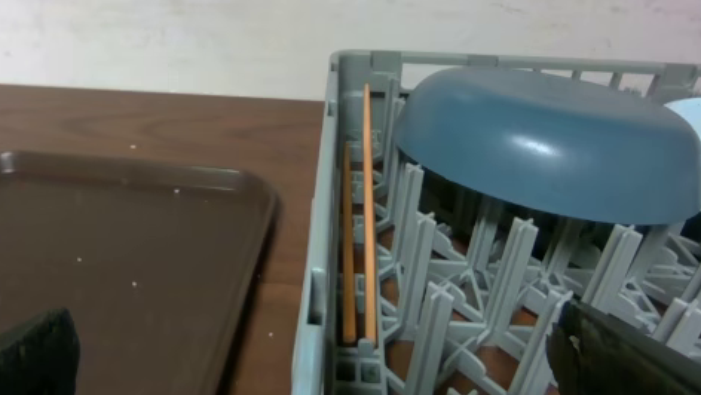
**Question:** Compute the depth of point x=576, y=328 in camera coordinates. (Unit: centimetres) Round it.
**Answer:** 9 centimetres

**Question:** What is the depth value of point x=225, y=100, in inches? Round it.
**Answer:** 24 inches

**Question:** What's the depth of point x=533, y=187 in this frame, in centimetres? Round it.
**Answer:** 27 centimetres

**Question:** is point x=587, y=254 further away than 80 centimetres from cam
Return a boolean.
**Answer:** false

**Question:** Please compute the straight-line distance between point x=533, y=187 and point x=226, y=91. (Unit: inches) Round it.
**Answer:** 18 inches

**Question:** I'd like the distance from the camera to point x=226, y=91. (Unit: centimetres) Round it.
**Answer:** 61 centimetres

